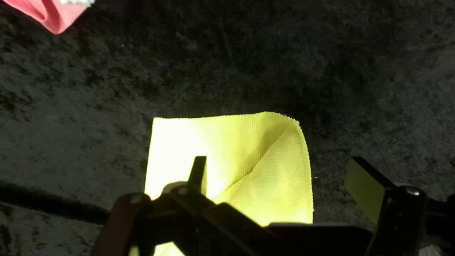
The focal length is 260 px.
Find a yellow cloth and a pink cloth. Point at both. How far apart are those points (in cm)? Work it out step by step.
Yellow cloth: pixel (251, 145), depth ≈ 22.9 cm
Pink cloth: pixel (55, 14), depth ≈ 21.4 cm
Gap in the image plane ≈ 19.5 cm
Depth gap = 22.9 − 21.4 = 1.5 cm
Straight-line distance = √(gap in the image plane² + depth gap²) = √(19.5² + 1.5²) = 19.6 cm
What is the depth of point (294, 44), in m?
0.220
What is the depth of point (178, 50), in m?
0.226
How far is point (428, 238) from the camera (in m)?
0.113
